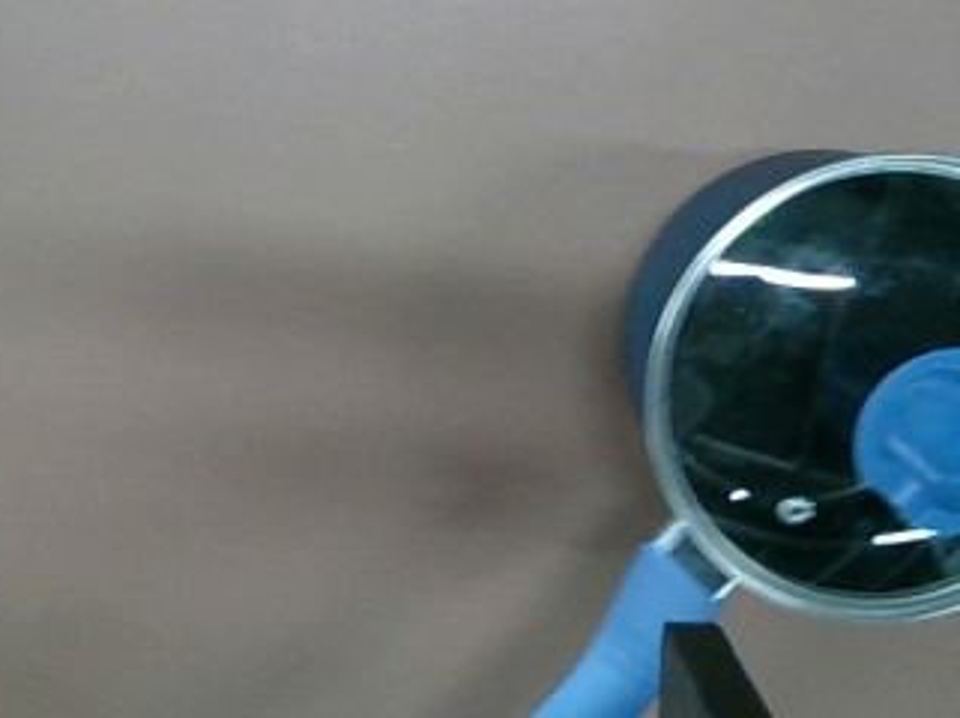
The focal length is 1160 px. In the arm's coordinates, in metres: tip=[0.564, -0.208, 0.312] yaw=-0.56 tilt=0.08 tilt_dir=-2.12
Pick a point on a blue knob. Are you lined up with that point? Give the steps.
Blue knob: at (955, 438)
Spot straight below the gripper: (370, 225)
Error right in the picture ≈ 0.188 m
Error up in the picture ≈ -0.047 m
Picture right, in the arm's axes = (cos(yaw), sin(yaw)) = (cos(-0.56), sin(-0.56)) = (0.847, -0.531)
Picture up, in the arm's axes = (-sin(yaw), cos(yaw)) = (0.531, 0.847)
Move = error right × picture right + error up × picture up = 0.188 × (0.847, -0.531) + (-0.047) × (0.531, 0.847) = (0.134, -0.140) m
New position = tip + move = (0.564, -0.208) + (0.134, -0.140) = (0.698, -0.348) m
Length of the move = √(0.134² + (-0.140)²) = 0.194 m
Lined up (within 0.02 m)? 0.194 ≥ 0.02, so no
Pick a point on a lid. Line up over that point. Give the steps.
Lid: at (841, 297)
Spot straight below the gripper: (370, 225)
Error right in the picture ≈ 0.167 m
Error up in the picture ≈ -0.013 m
Picture right, in the arm's axes = (cos(yaw), sin(yaw)) = (cos(-0.56), sin(-0.56)) = (0.847, -0.531)
Picture up, in the arm's axes = (-sin(yaw), cos(yaw)) = (0.531, 0.847)
Move = error right × picture right + error up × picture up = 0.167 × (0.847, -0.531) + (-0.013) × (0.531, 0.847) = (0.135, -0.100) m
New position = tip + move = (0.564, -0.208) + (0.135, -0.100) = (0.699, -0.308) m
Length of the move = √(0.135² + (-0.100)²) = 0.168 m
Lined up before the move (within 0.02 m)? 0.168 ≥ 0.02, so no
